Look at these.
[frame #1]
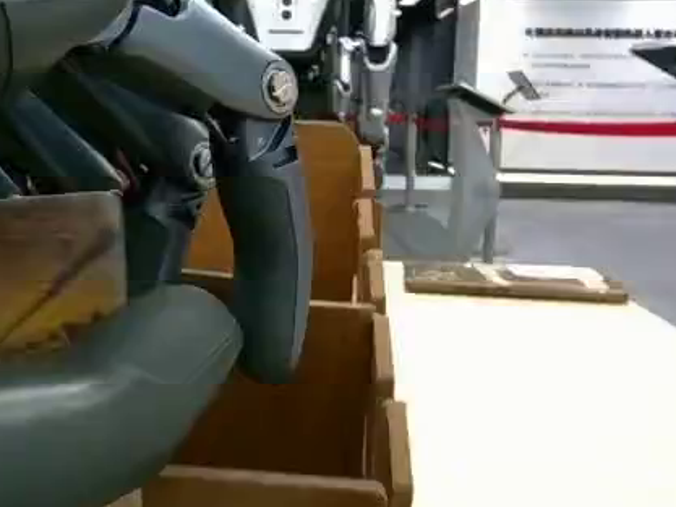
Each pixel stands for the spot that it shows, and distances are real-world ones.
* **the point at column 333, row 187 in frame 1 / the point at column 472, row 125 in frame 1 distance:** 3.3m
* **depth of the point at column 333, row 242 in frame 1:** 0.3m
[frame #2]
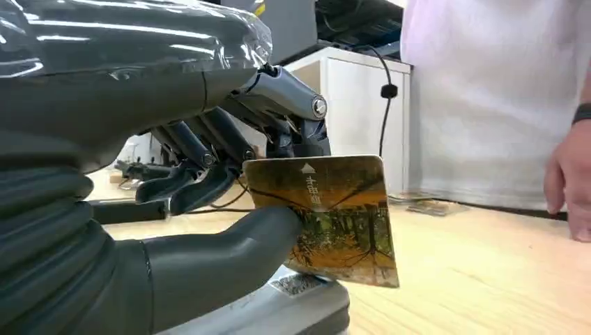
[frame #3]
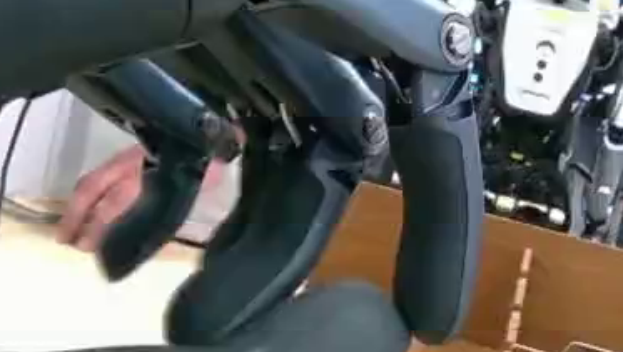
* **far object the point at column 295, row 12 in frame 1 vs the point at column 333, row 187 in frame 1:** The point at column 295, row 12 in frame 1
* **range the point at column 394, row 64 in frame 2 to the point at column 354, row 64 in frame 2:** 0.1m
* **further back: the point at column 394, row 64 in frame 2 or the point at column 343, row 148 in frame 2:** The point at column 394, row 64 in frame 2
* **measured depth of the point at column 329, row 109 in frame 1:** 2.2m
